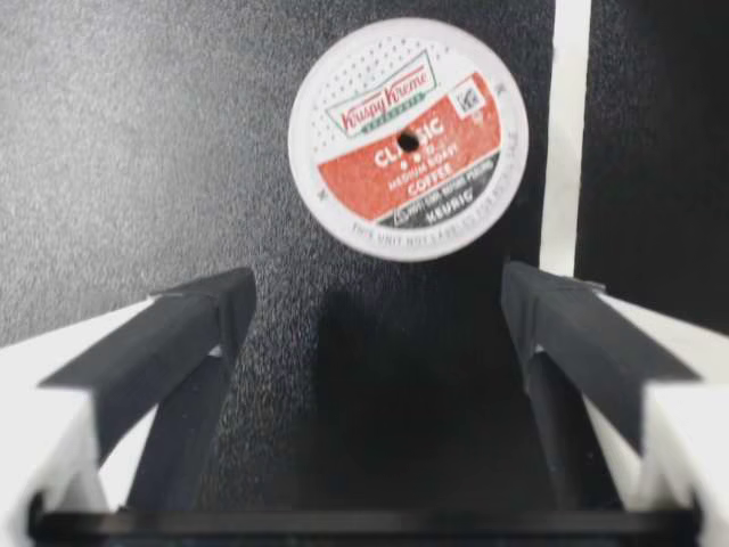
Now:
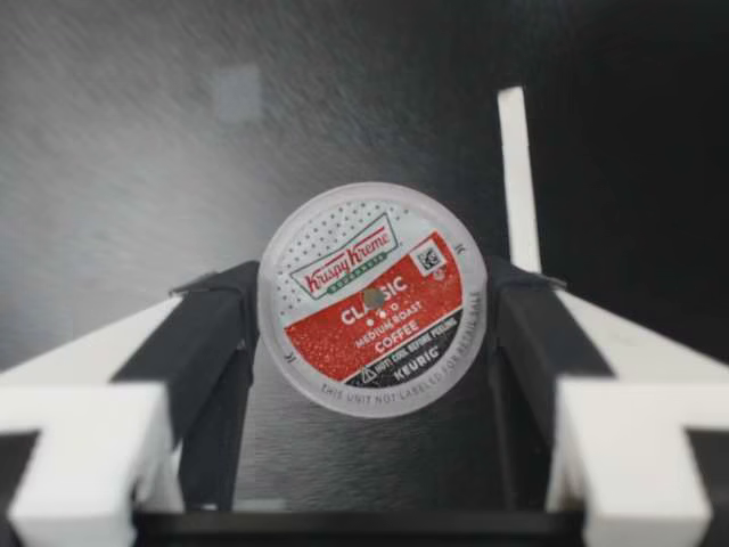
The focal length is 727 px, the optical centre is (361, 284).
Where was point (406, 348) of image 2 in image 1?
moved
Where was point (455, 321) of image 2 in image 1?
moved
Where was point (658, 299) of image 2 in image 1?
out of view
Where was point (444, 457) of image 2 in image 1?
[423, 306]
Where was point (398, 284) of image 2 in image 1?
moved
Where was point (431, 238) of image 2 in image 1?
moved
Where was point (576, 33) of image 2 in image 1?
out of view
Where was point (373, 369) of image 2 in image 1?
moved
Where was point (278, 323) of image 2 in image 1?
moved
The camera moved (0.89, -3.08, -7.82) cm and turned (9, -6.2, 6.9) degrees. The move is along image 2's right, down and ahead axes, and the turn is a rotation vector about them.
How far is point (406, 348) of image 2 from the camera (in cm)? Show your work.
In image 1: it moved, so can't triangulate
Estimated depth ≈ 12.0 cm
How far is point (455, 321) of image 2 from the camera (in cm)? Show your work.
In image 1: it moved, so can't triangulate
Estimated depth ≈ 11.9 cm
